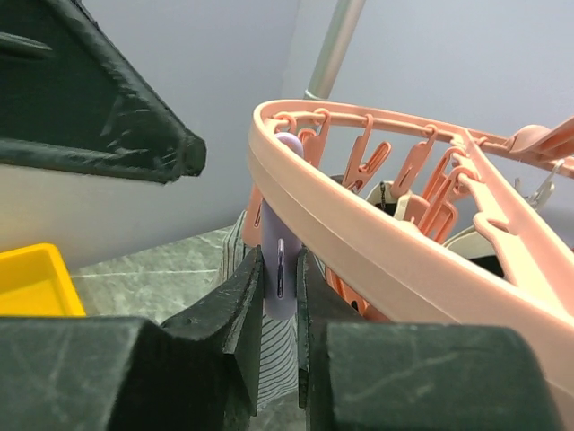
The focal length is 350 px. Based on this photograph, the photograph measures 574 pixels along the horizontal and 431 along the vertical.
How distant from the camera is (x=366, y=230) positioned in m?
0.09

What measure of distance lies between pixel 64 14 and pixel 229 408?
8.9 centimetres

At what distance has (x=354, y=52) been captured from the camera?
1.632 feet

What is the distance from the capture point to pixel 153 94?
8.1 centimetres

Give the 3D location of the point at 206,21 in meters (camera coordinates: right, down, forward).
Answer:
(-0.117, -0.258, 0.470)

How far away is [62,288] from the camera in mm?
447

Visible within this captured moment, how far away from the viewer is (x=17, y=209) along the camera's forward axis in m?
0.45

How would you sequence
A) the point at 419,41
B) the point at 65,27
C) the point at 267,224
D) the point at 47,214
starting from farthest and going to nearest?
the point at 47,214, the point at 419,41, the point at 267,224, the point at 65,27

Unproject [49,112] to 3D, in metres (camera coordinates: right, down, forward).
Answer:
(-0.053, -0.022, 0.076)

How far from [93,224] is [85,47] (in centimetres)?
52.8

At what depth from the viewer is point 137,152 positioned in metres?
0.08

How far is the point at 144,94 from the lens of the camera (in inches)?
3.16

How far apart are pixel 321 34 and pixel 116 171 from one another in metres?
0.53

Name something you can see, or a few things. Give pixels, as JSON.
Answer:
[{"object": "ring", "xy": [377, 251]}, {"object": "pale purple clip peg", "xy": [280, 225]}]

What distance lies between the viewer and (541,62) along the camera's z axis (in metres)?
0.34

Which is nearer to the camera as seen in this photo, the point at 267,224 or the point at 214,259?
the point at 267,224

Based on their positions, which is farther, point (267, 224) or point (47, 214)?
point (47, 214)

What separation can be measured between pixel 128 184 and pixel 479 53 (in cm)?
49.5
